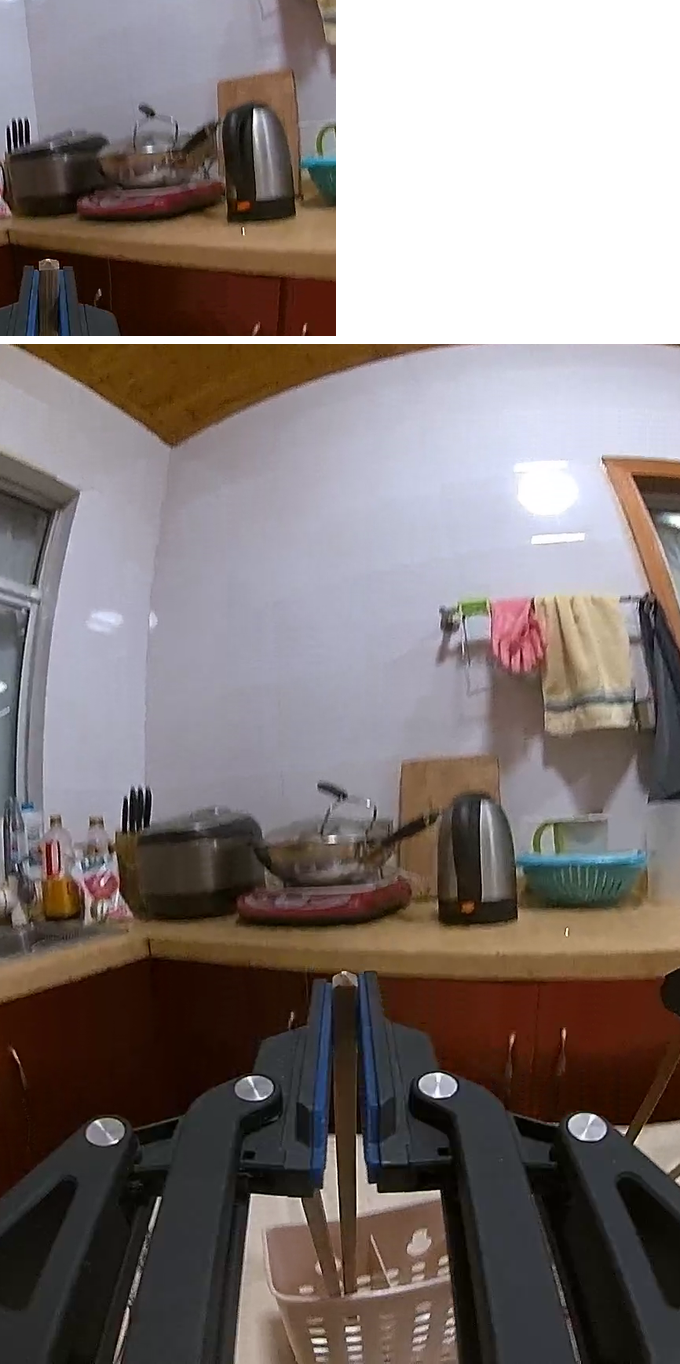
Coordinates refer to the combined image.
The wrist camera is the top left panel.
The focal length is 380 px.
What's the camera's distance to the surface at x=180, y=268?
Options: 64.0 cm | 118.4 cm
64.0 cm
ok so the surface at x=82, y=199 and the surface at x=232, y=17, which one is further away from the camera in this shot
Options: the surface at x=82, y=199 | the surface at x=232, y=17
the surface at x=232, y=17
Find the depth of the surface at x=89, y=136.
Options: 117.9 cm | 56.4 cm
117.9 cm
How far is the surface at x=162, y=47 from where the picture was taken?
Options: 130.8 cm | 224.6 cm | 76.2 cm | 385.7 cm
130.8 cm
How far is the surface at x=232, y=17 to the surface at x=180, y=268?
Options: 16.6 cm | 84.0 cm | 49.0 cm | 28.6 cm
84.0 cm
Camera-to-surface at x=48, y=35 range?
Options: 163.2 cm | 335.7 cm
163.2 cm
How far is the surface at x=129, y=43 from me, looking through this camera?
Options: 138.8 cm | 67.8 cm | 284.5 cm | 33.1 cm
138.8 cm
